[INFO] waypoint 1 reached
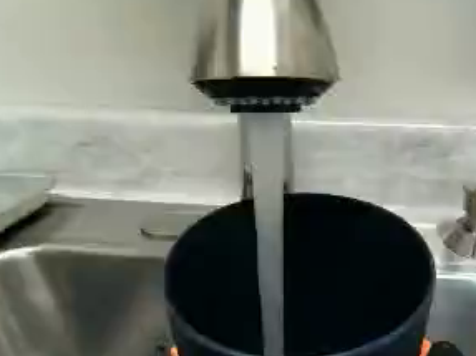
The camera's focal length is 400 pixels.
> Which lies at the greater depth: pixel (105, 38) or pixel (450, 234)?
pixel (105, 38)
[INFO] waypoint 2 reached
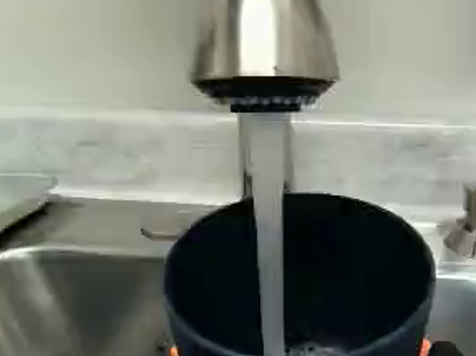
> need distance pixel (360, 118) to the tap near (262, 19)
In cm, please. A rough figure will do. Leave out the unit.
31
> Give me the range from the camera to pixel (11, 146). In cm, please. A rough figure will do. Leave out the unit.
53
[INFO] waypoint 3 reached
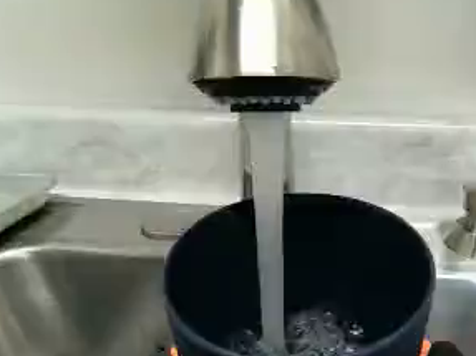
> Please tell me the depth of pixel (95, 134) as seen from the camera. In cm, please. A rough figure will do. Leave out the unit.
50
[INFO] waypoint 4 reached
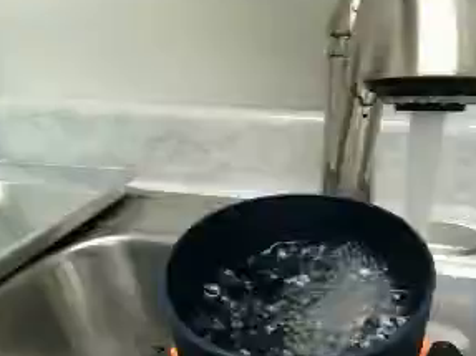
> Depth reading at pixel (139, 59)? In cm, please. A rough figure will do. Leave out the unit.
51
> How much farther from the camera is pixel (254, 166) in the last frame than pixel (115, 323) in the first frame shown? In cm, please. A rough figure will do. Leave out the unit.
8
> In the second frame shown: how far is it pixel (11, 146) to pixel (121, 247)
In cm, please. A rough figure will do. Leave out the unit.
23
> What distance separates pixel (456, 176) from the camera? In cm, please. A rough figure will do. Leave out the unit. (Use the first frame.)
40
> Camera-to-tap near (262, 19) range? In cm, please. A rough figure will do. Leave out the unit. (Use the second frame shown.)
14
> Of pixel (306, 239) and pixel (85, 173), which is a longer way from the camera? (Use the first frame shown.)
pixel (85, 173)
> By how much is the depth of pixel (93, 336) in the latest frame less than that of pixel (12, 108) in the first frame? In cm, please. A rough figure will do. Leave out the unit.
12
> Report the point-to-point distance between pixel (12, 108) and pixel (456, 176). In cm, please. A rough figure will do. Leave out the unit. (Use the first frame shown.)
51
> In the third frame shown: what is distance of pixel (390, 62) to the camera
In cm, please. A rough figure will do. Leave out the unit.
41
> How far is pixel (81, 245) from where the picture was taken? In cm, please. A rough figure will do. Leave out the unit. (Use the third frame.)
40
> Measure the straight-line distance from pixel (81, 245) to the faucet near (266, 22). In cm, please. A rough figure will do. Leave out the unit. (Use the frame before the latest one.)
33
